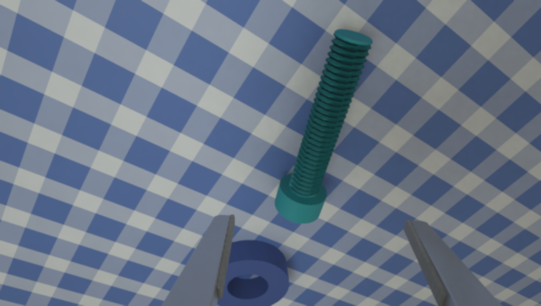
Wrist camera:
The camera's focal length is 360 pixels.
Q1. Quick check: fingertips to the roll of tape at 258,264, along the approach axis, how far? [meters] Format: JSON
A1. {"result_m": 0.088}

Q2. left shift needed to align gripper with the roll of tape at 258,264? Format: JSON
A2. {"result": true}

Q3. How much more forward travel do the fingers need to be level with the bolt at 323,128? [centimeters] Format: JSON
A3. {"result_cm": 7.4}

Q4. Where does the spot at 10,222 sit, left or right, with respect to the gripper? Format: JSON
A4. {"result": "left"}

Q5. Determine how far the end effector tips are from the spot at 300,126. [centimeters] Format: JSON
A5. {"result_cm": 9.8}

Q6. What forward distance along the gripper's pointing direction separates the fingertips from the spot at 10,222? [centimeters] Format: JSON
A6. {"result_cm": 8.7}

